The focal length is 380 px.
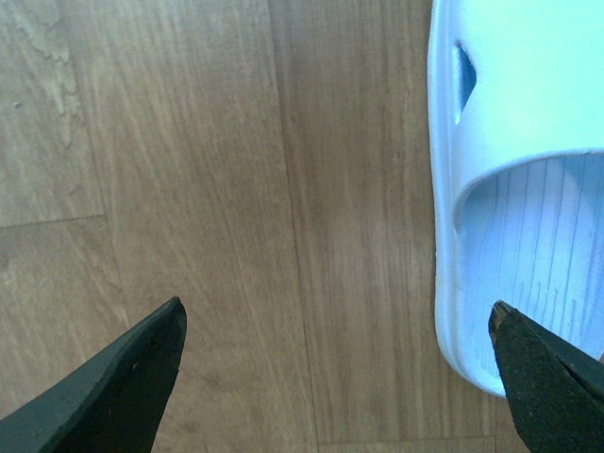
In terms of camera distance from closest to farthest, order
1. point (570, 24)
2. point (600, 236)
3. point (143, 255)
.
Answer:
point (570, 24) → point (600, 236) → point (143, 255)

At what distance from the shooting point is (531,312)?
0.184 meters

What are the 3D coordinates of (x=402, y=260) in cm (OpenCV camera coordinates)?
(5.4, 1.6, 20.1)

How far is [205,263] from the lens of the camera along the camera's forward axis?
0.694 ft

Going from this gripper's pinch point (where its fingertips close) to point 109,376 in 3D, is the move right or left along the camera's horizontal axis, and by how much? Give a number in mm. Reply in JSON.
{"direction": "left", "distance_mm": 44}

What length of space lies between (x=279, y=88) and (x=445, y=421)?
21.1cm

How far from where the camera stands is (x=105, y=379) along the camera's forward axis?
67 millimetres

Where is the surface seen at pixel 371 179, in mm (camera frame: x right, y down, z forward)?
(35, -26, 192)

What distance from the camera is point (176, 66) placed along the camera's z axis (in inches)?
7.38

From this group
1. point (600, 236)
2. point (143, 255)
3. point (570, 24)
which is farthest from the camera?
point (143, 255)

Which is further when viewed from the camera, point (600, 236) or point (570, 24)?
point (600, 236)

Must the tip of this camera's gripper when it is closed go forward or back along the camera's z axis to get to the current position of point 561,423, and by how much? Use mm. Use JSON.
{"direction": "back", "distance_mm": 27}

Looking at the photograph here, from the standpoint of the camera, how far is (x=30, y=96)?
7.78 inches

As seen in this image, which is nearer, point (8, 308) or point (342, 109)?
point (342, 109)

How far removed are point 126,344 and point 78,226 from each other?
0.167 metres

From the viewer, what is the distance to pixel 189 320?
0.726 ft

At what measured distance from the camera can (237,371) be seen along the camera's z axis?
226mm

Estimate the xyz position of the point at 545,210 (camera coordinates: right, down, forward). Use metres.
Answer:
(0.114, -0.009, 0.174)

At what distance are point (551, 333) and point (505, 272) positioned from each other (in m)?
0.106

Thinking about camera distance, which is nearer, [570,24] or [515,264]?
[570,24]

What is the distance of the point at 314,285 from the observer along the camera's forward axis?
0.209 m

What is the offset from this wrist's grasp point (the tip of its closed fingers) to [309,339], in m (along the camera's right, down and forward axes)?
(-0.005, 0.041, 0.115)

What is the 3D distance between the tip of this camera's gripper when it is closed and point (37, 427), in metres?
0.067

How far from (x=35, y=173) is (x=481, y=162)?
0.226 meters

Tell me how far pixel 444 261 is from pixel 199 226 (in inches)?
5.09

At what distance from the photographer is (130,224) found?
210 mm

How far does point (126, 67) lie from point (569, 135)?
196mm
